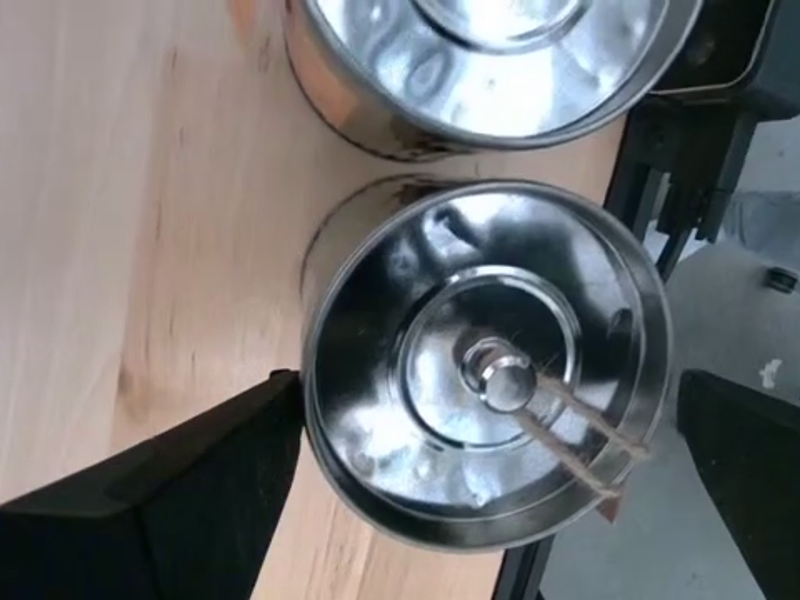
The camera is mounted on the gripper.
According to the wrist camera, the silver dish at x=479, y=367 sits relative to the claw's center line at one centimetre up.
